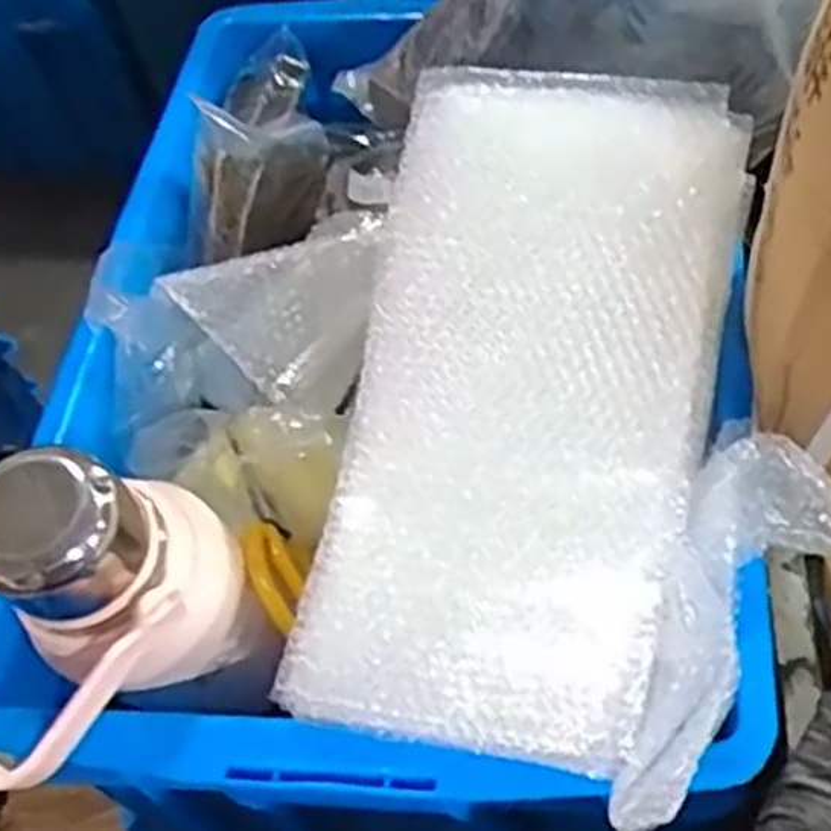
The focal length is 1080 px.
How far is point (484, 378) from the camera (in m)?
0.451
